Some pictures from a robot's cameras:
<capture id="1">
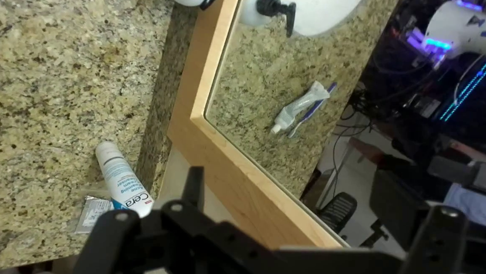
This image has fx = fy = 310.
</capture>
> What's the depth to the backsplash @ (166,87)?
Close to 48.8 centimeters.
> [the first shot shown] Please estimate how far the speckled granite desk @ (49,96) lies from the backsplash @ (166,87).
Around 16.8 centimeters.
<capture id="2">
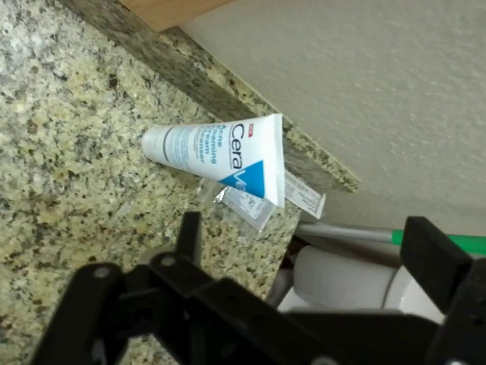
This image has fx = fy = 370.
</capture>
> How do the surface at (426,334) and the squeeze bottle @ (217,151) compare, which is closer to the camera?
the surface at (426,334)
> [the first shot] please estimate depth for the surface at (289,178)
Its depth is about 87.5 centimeters.
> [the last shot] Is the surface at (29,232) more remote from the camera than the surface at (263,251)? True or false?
False.
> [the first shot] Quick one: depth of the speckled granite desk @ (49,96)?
The depth is 44.2 centimeters.
